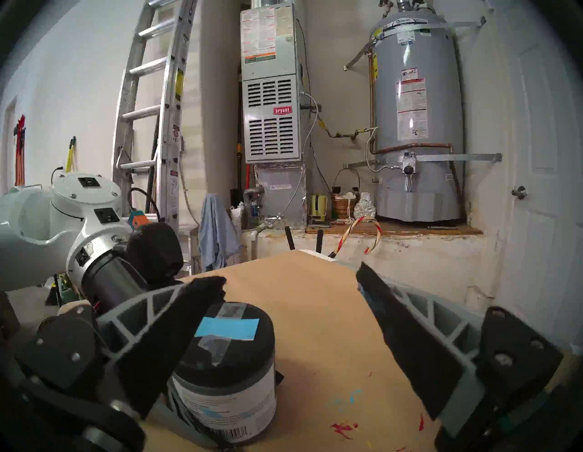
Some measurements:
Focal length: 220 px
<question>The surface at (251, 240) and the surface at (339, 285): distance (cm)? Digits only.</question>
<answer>114.5</answer>
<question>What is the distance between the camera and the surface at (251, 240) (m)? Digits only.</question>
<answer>1.451</answer>
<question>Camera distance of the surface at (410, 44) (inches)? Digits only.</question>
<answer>47.8</answer>
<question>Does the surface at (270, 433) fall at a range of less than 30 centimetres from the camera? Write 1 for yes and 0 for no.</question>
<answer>1</answer>
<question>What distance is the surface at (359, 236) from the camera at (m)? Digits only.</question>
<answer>1.317</answer>
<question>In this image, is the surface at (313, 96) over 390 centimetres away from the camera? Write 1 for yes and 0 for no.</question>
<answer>0</answer>
